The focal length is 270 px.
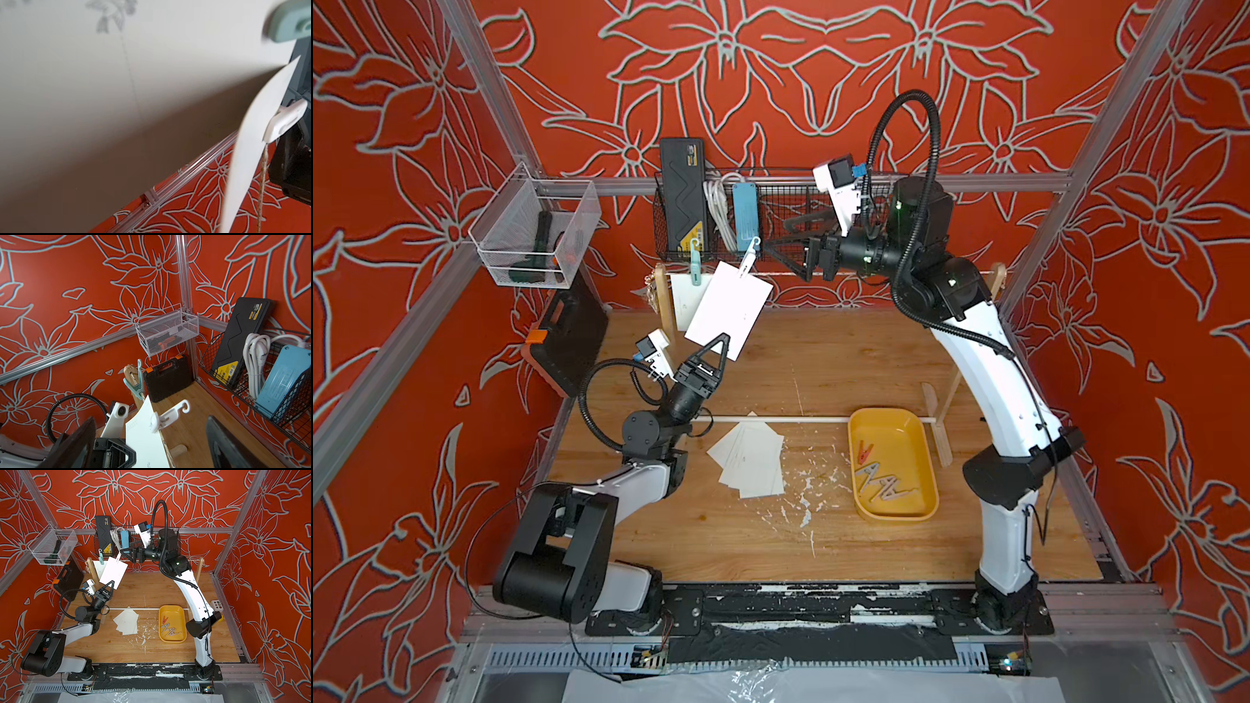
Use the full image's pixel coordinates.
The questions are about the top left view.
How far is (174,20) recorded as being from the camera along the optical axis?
7.4cm

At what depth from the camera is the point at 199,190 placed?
36.10 inches

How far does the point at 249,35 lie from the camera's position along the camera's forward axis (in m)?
0.091

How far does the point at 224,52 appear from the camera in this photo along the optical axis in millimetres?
91

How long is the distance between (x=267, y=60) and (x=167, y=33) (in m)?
0.051

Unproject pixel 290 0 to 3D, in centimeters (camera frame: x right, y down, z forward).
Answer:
(4.5, -3.6, 8.8)

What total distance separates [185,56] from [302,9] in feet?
0.138

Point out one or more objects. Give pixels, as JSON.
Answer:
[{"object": "string", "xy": [261, 190]}]

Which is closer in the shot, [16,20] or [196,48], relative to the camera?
[16,20]

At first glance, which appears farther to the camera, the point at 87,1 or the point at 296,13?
the point at 296,13

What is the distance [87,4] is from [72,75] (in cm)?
1.6

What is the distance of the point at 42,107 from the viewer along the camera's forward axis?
0.073 meters

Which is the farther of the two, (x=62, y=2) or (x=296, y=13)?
(x=296, y=13)

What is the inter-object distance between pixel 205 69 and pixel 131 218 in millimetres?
872

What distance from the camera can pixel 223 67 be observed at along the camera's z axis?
9.6 cm

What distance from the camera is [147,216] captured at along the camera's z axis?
0.905 metres

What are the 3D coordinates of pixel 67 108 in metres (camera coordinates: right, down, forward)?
(-0.021, -0.001, 0.077)

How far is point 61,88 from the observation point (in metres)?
0.072
